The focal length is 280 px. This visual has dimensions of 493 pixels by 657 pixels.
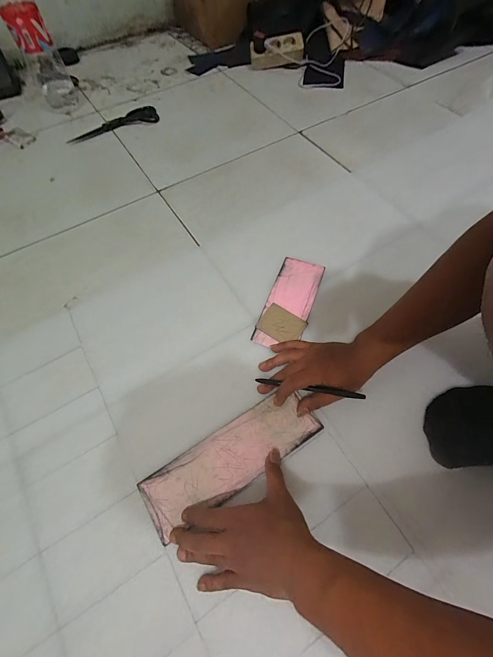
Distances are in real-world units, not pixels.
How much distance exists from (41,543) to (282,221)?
0.64 meters

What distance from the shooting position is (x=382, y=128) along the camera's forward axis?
73.0cm

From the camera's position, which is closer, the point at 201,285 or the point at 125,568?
the point at 125,568

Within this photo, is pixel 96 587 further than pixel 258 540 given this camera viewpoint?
Yes

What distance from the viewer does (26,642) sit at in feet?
1.01

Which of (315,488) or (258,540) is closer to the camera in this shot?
(258,540)

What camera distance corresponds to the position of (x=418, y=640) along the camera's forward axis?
0.18 metres

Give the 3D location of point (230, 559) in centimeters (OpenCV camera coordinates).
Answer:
(-1.7, 24.8, 30.6)

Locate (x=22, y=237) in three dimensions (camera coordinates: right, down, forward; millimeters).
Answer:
(-470, -191, 597)

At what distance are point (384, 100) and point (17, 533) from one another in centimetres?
119.3

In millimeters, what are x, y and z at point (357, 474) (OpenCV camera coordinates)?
(147, 194, 377)

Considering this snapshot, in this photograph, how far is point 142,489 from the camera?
0.37 meters

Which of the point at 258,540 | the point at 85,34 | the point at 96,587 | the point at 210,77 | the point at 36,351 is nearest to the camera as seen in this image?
the point at 258,540

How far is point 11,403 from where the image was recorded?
1.399 feet

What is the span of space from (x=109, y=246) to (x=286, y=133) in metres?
0.52

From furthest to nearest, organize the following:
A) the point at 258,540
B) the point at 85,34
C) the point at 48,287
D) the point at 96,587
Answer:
the point at 85,34
the point at 48,287
the point at 96,587
the point at 258,540

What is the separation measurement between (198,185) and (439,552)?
0.74 metres

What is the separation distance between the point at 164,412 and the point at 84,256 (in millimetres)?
347

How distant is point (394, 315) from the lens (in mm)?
380

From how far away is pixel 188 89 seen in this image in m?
0.80

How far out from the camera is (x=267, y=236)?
572 mm

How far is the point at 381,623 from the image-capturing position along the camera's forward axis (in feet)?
0.65

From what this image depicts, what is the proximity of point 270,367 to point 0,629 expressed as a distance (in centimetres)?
42.9
